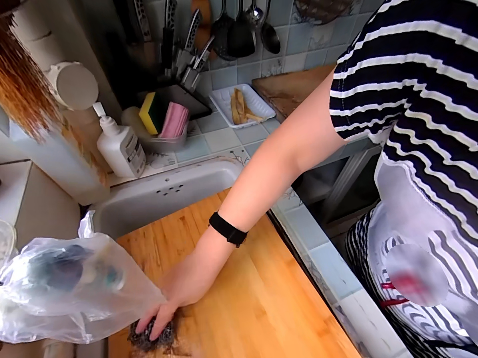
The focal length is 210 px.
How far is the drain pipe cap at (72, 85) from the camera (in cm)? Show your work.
Edges: (49, 83), (97, 83)
Physical size ≈ 9.3 cm
Apparent size = 97 − 49 = 48 px
Distance from the camera = focal length × physical size ÷ apparent size = 210 × 9.3 ÷ 48 = 40.7 cm
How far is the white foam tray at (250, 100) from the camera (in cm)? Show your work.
Edges: (209, 94), (275, 115)
Physical size ≈ 24.5 cm
Apparent size = √((275 − 209)² + (115 − 94)²) = 69 px
Distance from the camera = focal length × physical size ÷ apparent size = 210 × 24.5 ÷ 69 = 74.6 cm
